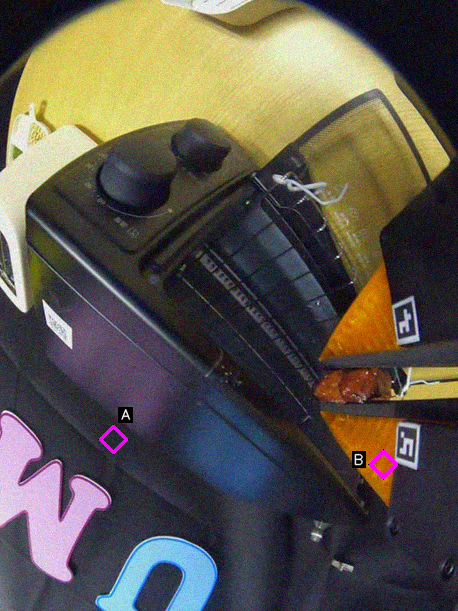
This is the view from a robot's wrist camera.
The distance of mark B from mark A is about 24.2 in.
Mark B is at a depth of 2.8 in.
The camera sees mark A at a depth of 20.0 in.
